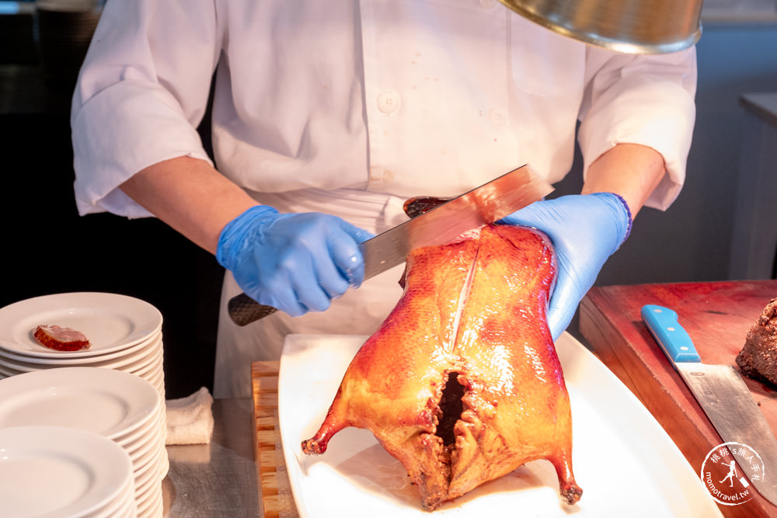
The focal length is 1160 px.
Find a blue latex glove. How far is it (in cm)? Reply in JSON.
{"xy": [292, 258], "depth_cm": 111.1}
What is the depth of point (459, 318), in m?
1.124
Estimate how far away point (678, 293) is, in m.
1.366
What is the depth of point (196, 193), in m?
1.200
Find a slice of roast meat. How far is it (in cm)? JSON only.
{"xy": [60, 338], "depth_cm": 106.3}
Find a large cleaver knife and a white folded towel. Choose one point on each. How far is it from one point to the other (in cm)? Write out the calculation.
Large cleaver knife: pixel (430, 228), depth ≈ 113.9 cm
White folded towel: pixel (189, 418), depth ≈ 115.9 cm
Offset across the image ≈ 30.5 cm
Depth offset = 115.9 - 113.9 = 2.0 cm
Distance = √(offset across the image² + depth offset²) = √(30.5² + 2.0²) = 30.6 cm
